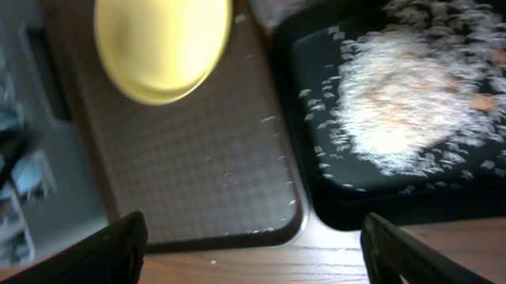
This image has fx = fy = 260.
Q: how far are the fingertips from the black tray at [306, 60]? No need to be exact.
Around 8 inches, I'd say.
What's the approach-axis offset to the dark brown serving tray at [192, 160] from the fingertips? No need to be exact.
8 inches from the fingertips.
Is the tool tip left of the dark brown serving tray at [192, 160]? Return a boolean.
False
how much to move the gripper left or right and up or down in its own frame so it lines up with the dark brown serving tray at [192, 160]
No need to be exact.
The gripper should go 3 inches left and 3 inches down.
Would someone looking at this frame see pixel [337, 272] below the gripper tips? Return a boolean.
True.
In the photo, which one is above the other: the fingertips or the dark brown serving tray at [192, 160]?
The dark brown serving tray at [192, 160] appears above the fingertips in the photo.
